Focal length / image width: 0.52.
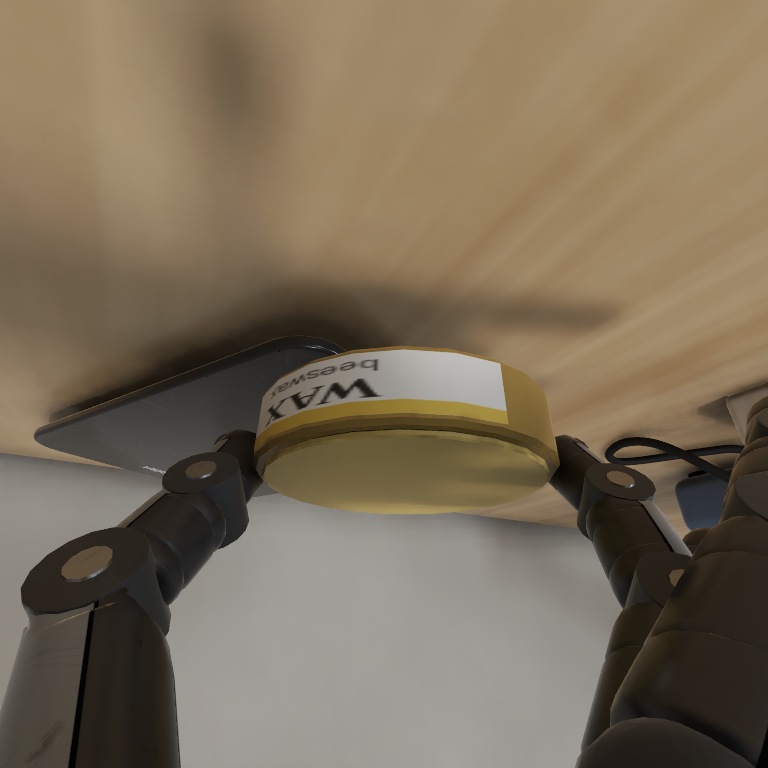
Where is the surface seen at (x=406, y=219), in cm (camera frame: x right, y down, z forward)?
(0.7, -5.0, 12.6)

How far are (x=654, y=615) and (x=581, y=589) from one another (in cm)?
57.7

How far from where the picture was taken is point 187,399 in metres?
0.195

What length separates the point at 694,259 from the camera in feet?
0.458

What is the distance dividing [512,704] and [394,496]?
17.56 inches

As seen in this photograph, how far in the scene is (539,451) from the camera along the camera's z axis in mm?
102

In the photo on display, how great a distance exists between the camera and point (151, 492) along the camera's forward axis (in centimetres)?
36.1

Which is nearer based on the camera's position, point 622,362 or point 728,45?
point 728,45

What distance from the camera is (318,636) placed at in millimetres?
377

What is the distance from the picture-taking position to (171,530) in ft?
0.305

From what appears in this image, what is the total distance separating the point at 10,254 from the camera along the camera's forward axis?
0.459ft

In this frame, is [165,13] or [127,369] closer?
[165,13]

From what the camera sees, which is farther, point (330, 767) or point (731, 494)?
point (330, 767)

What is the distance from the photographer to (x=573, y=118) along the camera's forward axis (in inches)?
3.93

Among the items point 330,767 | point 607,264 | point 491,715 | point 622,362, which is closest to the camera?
point 607,264

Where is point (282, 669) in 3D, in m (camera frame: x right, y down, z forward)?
(-0.086, 0.242, 0.353)

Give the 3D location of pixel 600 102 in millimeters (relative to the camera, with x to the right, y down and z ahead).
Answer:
(50, -65, 97)

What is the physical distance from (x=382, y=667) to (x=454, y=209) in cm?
41.8

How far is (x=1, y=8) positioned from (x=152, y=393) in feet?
0.451

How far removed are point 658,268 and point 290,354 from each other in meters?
0.135

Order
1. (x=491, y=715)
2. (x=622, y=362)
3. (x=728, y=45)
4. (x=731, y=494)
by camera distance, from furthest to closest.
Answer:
(x=491, y=715) → (x=622, y=362) → (x=728, y=45) → (x=731, y=494)

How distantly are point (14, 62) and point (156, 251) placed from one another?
5.4cm

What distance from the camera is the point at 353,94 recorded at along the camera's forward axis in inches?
3.76
